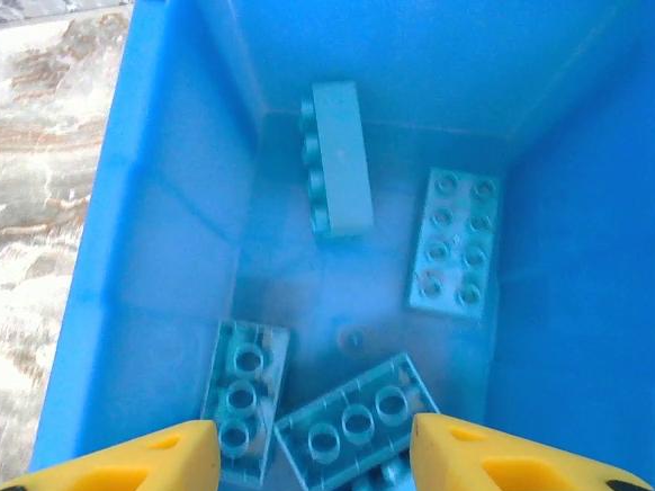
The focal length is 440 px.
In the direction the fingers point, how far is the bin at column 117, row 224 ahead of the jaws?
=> Around 36 millimeters forward.
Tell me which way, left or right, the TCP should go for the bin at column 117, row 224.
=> That's left.
